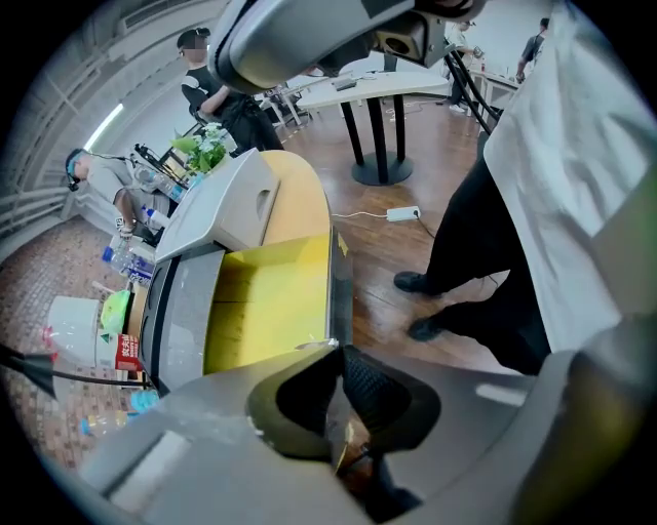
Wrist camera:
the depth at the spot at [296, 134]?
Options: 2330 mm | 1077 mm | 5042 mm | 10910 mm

2330 mm

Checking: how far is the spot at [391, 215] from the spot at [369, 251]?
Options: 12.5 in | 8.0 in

12.5 in

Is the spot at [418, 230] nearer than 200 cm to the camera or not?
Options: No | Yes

Yes

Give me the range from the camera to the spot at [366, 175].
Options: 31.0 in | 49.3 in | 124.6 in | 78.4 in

49.3 in

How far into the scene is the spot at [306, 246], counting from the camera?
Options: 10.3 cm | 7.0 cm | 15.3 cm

15.3 cm

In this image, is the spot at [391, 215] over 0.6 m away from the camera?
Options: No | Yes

Yes

